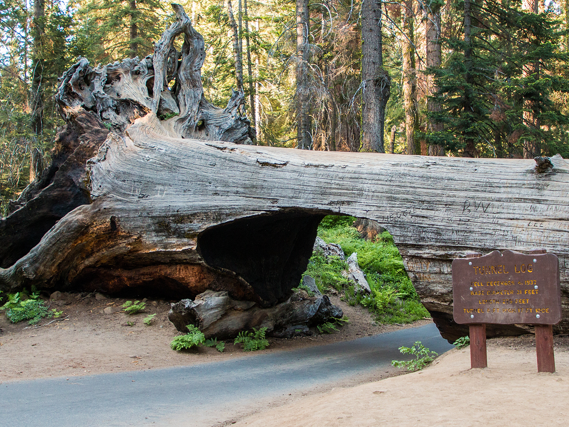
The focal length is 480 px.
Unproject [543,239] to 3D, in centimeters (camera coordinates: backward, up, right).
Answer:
(-585, -31, 312)

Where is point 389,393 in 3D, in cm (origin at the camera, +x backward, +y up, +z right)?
(-441, -164, 95)

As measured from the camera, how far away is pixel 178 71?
12042 millimetres

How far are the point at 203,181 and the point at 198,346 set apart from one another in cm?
275

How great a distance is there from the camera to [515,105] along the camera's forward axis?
12469mm

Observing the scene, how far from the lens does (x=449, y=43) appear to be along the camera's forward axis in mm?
12941

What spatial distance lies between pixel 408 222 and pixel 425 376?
2198 millimetres

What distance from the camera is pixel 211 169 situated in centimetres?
819

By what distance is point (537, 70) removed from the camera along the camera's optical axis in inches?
527

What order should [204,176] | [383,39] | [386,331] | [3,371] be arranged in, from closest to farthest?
[3,371]
[204,176]
[386,331]
[383,39]

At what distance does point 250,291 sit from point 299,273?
1.73 meters

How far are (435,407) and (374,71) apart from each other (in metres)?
12.0

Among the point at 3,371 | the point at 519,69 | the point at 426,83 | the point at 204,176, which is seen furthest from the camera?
the point at 426,83

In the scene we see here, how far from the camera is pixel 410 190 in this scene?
22.1 feet

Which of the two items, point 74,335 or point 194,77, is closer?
point 74,335

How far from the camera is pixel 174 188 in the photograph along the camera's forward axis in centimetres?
833

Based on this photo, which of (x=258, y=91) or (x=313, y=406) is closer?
(x=313, y=406)

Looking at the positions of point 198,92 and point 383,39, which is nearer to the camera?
point 198,92

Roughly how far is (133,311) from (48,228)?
3.30 meters

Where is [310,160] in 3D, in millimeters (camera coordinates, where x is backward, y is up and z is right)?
(-7554, 826, 403)

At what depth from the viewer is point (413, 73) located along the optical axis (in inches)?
637

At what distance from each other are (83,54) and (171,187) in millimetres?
11593

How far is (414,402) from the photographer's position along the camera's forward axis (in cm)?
397
